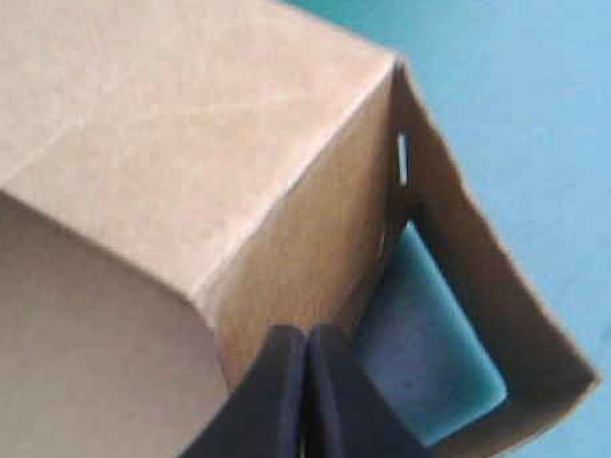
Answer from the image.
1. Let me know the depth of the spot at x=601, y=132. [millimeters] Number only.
384
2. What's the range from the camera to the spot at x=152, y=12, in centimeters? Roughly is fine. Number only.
20
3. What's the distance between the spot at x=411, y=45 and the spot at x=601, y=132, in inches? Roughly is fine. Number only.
5
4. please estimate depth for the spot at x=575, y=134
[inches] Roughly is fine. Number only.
15
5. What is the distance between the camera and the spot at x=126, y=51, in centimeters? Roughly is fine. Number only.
19
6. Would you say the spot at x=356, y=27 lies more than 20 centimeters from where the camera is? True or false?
True
